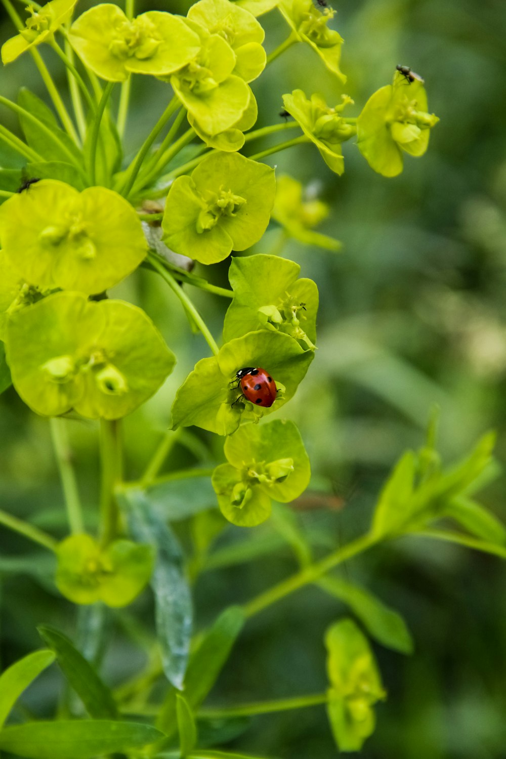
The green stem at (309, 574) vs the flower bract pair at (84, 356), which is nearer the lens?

flower bract pair

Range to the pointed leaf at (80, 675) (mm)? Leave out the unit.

173

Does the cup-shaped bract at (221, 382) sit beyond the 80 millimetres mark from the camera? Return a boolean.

true

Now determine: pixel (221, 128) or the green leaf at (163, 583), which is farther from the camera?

green leaf at (163, 583)

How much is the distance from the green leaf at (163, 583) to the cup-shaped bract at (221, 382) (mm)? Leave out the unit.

48

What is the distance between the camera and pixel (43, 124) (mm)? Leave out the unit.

169

